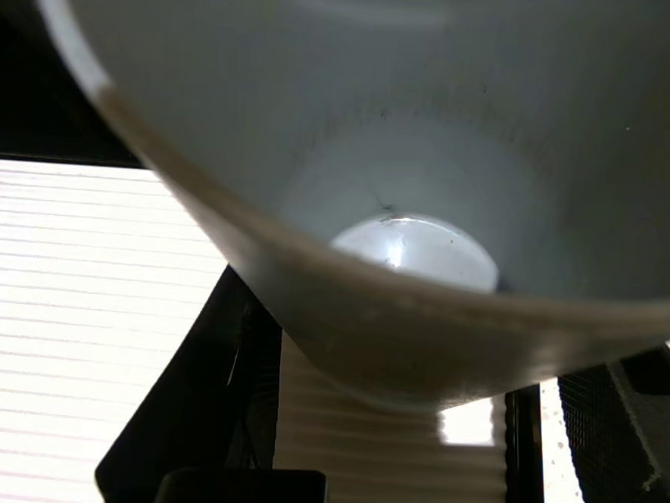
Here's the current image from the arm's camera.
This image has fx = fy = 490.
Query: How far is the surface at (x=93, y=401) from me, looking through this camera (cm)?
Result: 13.6 centimetres
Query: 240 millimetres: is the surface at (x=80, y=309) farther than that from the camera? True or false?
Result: False
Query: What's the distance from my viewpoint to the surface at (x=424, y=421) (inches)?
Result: 5.0 inches
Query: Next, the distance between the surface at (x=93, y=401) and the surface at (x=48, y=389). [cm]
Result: 1.3 centimetres
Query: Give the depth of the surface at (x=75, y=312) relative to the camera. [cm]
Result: 14.8 centimetres
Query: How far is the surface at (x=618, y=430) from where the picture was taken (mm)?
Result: 78 millimetres
